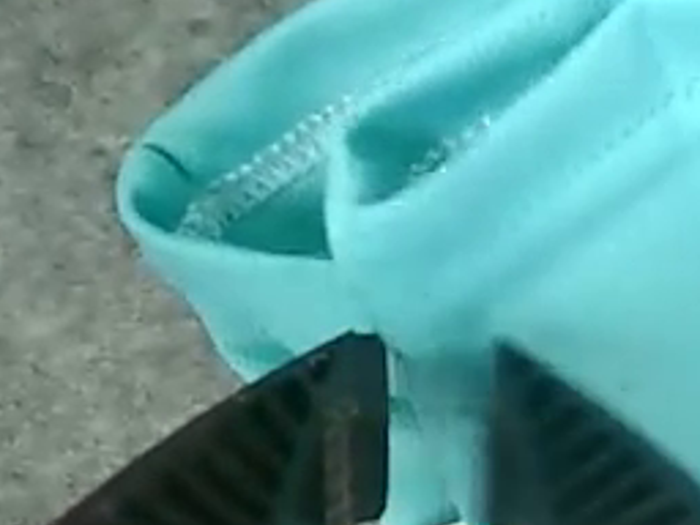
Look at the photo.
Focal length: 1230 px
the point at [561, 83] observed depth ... 5.2 in.
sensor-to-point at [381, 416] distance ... 5.0 in.
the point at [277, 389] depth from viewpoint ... 4.8 in.
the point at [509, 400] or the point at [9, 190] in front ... The point at [509, 400].
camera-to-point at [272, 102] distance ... 5.5 in.
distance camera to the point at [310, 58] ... 5.4 in.
